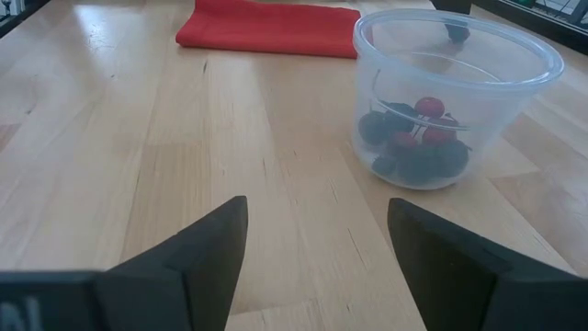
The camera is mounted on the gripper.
farther from viewpoint the flat magenta cloth at pixel (266, 26) vs the surface at (102, 134): The flat magenta cloth at pixel (266, 26)
nearer item, the surface at (441, 18) vs the surface at (567, 88): The surface at (441, 18)
measured depth of the surface at (105, 134): 23 centimeters
the surface at (294, 315) distance to camera: 14 centimeters
range to the surface at (123, 196): 19 centimeters
3D distance between the flat magenta cloth at pixel (266, 26) and the surface at (567, 88): 35 centimeters
distance from camera to the surface at (349, 165): 22 centimeters
